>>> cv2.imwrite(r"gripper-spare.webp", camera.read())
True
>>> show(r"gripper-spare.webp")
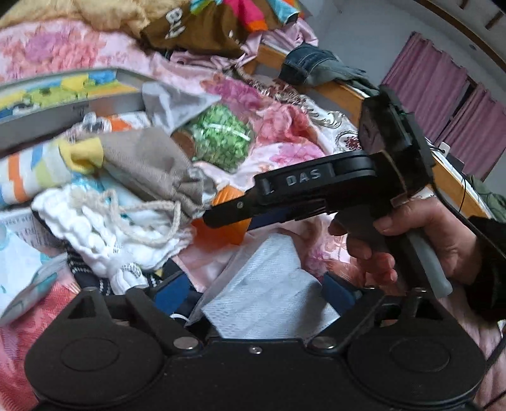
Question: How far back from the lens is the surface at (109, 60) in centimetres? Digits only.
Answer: 43.0

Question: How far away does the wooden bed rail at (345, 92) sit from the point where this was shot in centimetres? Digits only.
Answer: 53.0

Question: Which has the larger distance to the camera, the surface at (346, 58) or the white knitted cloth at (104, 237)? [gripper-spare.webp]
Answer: surface at (346, 58)

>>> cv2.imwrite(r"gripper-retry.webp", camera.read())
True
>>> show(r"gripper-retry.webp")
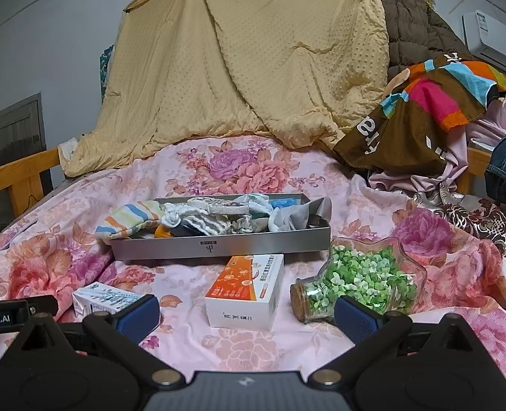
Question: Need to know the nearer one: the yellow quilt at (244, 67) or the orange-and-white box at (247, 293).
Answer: orange-and-white box

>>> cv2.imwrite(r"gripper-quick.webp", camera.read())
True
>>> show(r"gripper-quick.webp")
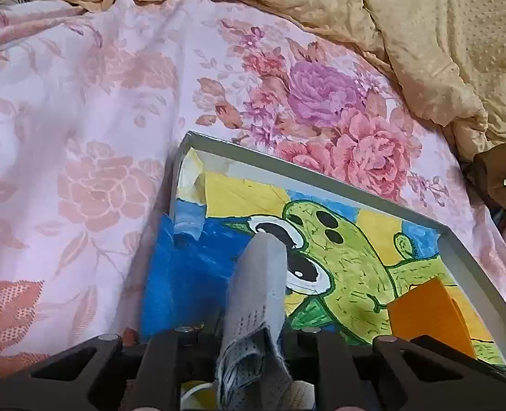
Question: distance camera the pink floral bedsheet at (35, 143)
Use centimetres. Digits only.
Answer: 15.4

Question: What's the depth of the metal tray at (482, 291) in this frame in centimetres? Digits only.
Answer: 33.4

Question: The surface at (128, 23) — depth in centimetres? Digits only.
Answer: 37.2

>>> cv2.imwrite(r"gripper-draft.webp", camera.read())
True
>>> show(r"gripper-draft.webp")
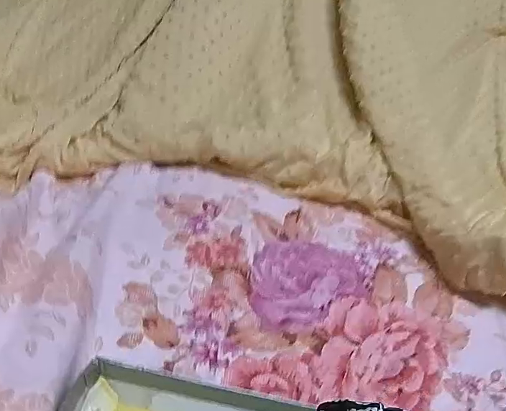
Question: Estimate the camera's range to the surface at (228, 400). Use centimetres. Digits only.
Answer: 38.6

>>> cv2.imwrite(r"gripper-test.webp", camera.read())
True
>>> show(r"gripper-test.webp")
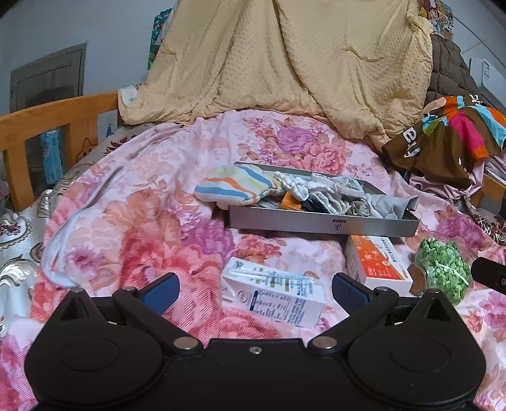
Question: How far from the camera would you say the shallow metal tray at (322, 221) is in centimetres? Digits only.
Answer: 35.1

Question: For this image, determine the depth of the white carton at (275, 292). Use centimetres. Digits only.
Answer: 22.8

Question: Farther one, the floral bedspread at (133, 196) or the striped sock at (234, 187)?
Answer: striped sock

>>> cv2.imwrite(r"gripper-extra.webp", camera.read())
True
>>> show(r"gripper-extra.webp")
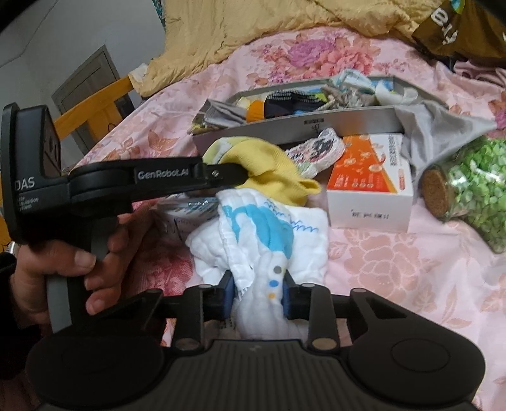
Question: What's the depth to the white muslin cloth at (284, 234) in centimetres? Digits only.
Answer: 14.6

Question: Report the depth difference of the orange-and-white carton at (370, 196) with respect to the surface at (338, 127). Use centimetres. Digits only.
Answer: -7.7

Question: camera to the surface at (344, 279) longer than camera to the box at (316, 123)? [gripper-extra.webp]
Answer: No

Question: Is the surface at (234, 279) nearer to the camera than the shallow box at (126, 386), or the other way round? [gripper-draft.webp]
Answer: shallow box at (126, 386)

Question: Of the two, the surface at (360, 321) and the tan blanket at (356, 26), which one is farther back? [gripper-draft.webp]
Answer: tan blanket at (356, 26)

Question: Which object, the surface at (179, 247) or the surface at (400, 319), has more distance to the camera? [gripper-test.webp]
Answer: surface at (179, 247)

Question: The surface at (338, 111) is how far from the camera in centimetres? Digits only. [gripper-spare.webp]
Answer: 56.1

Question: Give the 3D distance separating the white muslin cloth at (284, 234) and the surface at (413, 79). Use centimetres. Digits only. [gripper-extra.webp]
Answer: 53.1

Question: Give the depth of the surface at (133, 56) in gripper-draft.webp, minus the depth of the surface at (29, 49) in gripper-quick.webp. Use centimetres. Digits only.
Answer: 53.9

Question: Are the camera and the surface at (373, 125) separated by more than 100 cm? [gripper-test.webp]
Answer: No

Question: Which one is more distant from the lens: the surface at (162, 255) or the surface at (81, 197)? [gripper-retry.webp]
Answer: surface at (81, 197)

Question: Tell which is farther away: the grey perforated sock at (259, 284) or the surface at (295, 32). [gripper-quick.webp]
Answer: surface at (295, 32)

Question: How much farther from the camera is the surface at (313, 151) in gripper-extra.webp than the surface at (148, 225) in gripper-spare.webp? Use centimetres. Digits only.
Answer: 8.4

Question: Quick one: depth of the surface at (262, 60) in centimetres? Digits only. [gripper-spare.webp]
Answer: 61.5

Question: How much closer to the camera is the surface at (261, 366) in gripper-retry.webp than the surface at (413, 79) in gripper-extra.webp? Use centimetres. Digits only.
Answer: 12.8

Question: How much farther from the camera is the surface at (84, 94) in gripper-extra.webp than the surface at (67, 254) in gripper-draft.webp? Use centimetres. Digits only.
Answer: 83.9

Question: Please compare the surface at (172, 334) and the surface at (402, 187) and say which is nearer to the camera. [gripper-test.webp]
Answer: surface at (172, 334)

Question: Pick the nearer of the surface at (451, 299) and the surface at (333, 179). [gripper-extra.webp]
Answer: surface at (451, 299)

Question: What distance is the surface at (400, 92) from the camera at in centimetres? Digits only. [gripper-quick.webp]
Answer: 53.9

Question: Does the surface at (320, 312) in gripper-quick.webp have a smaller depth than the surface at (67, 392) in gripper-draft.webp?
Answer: Yes

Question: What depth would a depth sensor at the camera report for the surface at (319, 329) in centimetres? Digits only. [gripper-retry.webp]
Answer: 29.0

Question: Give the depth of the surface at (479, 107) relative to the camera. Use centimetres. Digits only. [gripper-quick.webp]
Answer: 49.1

